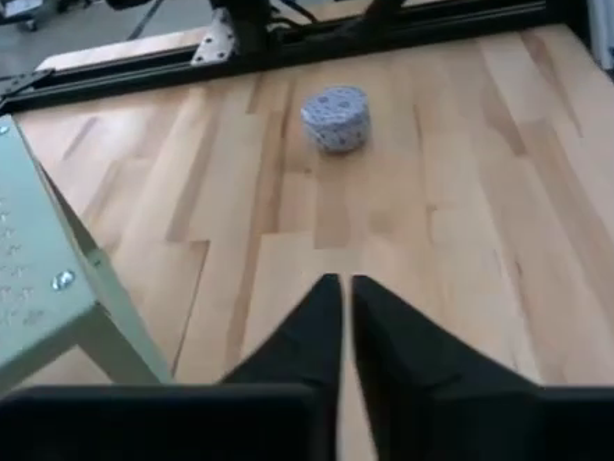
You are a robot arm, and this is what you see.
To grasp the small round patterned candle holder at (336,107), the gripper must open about 5.5 centimeters.
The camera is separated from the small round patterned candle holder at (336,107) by 40.0 centimeters.
